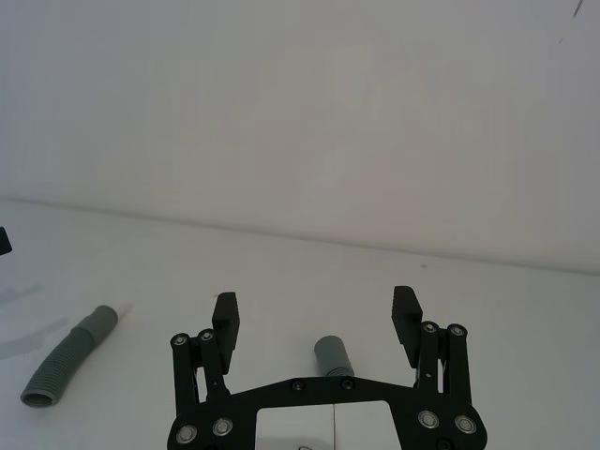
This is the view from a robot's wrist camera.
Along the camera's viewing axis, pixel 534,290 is 47 cm out.
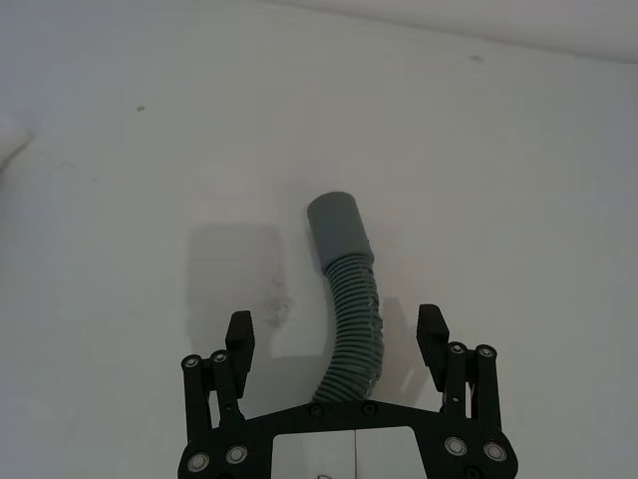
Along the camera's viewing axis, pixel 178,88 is 28 cm out.
